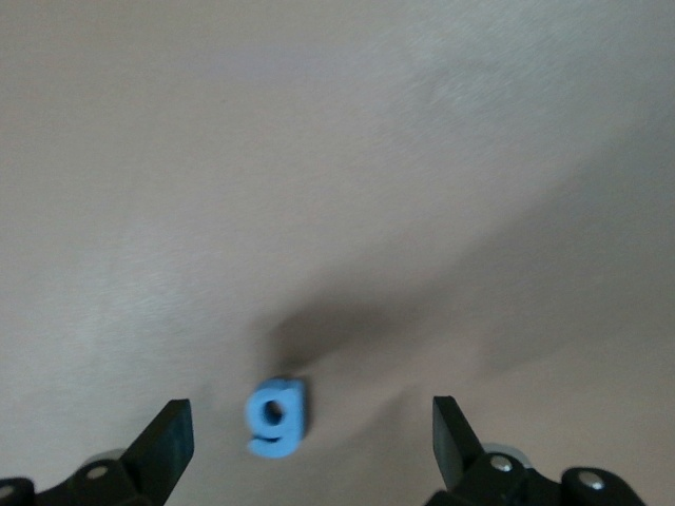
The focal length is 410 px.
Operator: For the slate blue rounded foam letter, is its width over 4 centimetres?
A. No
B. Yes
Robot: A.
Operator: How far away from the viewer does the slate blue rounded foam letter sit?
A. 30.5 centimetres
B. 18.4 centimetres
Robot: B.
